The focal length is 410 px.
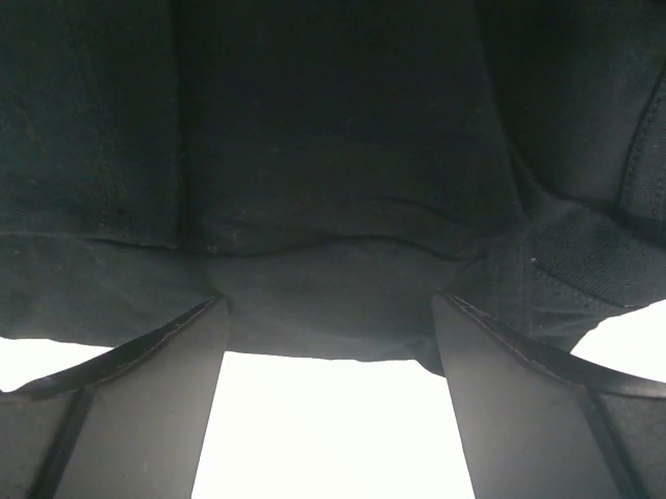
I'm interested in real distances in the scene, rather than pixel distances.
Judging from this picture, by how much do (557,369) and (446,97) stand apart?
6.3 centimetres

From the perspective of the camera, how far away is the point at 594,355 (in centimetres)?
16.0

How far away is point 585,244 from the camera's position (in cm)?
11.8

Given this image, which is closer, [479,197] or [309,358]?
[479,197]

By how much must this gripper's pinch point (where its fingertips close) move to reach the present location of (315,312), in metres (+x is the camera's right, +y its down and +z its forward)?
(-0.005, 0.002, -0.009)

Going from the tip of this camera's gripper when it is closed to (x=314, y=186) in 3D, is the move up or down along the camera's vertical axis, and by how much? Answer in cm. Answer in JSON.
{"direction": "up", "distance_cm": 3.7}

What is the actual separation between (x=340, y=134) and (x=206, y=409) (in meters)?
0.09

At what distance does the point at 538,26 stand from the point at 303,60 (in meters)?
0.05

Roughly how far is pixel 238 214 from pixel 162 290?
42 mm

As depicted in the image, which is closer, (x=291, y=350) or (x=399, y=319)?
(x=399, y=319)

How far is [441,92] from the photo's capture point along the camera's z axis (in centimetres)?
9.4

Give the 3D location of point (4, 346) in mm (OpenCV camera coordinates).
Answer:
(-154, 43, 188)

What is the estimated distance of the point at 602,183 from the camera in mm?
106

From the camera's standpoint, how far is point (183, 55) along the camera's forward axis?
0.09 meters

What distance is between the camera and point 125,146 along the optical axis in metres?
0.11

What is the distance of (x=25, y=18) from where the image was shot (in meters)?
0.09

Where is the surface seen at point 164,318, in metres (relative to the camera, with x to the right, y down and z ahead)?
(-0.063, 0.024, 0.151)

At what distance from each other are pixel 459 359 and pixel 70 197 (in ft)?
0.41

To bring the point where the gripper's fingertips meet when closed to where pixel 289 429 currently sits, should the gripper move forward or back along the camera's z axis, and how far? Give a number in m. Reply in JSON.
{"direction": "forward", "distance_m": 0.081}

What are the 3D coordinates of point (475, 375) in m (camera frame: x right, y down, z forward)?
(0.038, 0.032, 0.108)

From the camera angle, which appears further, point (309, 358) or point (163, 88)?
point (309, 358)

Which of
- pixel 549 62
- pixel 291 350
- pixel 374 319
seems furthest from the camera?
pixel 291 350

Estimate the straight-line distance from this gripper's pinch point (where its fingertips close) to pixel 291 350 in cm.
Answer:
3.1

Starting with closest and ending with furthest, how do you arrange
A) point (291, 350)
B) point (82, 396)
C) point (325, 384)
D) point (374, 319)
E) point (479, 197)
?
point (82, 396) → point (479, 197) → point (374, 319) → point (291, 350) → point (325, 384)

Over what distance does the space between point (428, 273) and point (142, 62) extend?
9.8 centimetres

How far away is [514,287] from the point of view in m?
0.13

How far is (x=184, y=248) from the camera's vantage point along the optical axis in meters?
0.13
